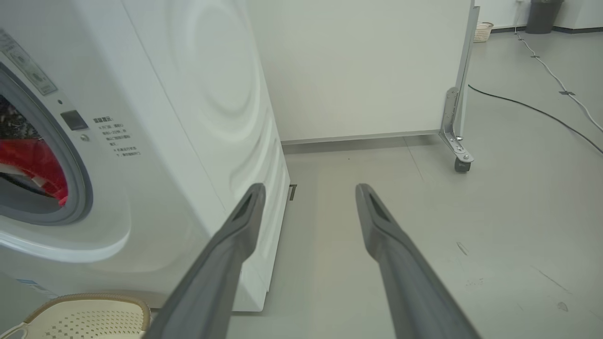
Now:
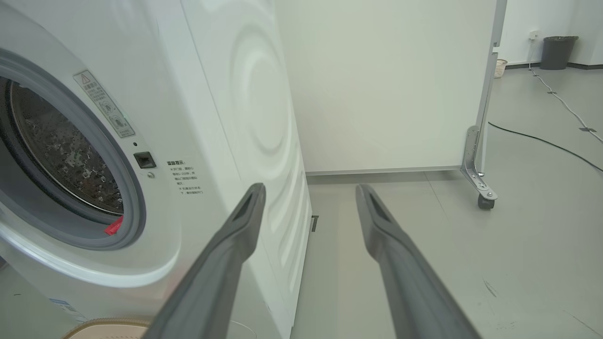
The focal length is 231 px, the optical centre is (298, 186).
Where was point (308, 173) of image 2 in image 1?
[284, 142]
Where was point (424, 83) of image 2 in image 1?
[403, 40]
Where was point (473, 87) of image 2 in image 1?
[453, 44]
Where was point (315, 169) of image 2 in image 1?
[291, 138]
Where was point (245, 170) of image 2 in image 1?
[195, 130]
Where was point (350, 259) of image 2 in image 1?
[326, 226]
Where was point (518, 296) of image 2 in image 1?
[487, 255]
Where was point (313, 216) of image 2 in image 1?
[291, 185]
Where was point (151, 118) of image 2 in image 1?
[65, 66]
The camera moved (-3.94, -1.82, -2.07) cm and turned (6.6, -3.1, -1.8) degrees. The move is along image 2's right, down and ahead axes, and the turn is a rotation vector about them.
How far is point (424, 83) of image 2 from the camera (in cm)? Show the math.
In image 1: (403, 40)
Lens distortion: small
Corrected for the turn = (403, 40) rotated by (-6.6, 3.1, 1.8) degrees = (415, 75)
Disparity in x = 415 − 424 = -9 px, too small to triangulate
Depth ≈ 75.6 cm
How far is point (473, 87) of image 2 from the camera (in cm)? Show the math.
In image 1: (453, 44)
Lens distortion: too large to triangulate
Depth ≈ 73.8 cm
